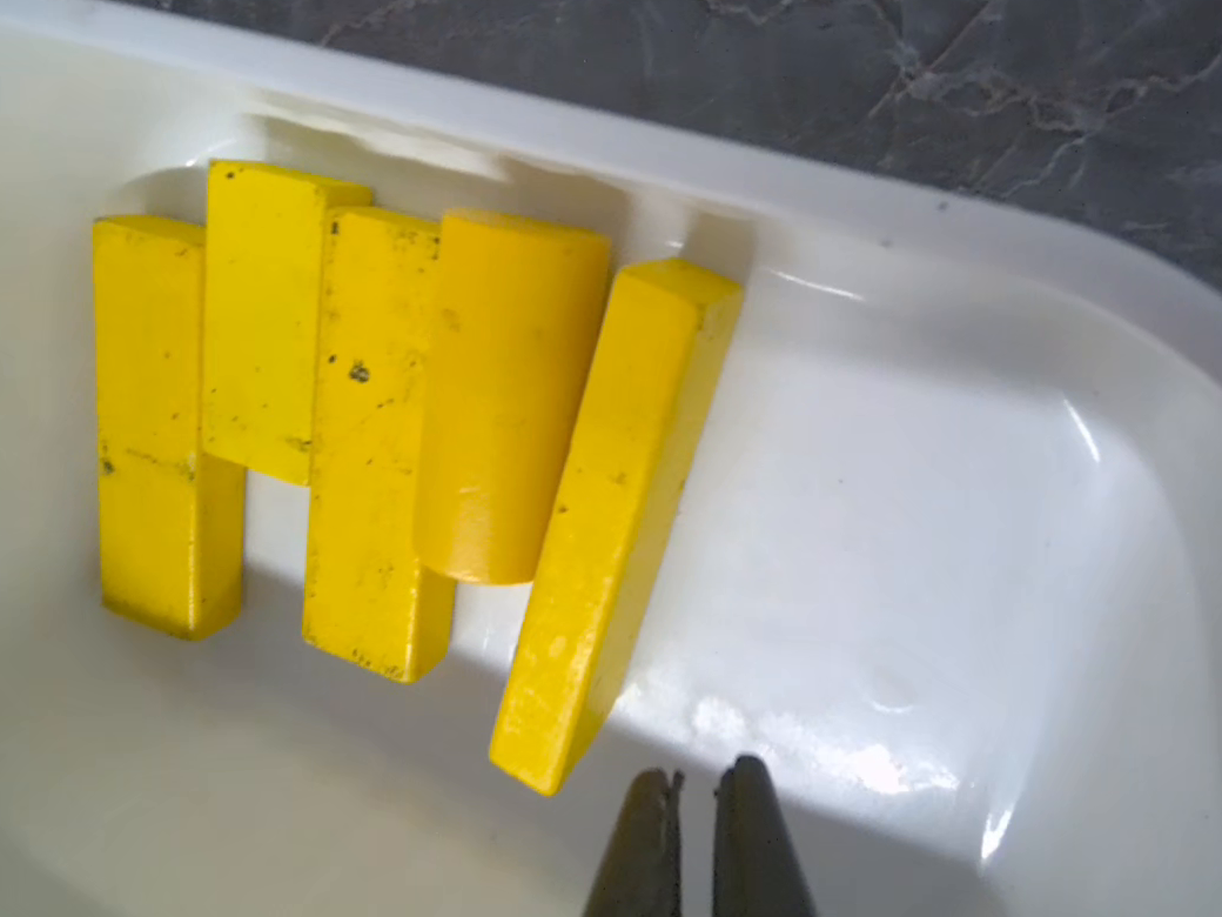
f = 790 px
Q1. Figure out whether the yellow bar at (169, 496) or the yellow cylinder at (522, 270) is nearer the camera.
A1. The yellow cylinder, it seems.

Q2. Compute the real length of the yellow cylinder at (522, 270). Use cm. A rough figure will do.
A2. around 6 cm

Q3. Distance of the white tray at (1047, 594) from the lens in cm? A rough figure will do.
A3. Close to 14 cm.

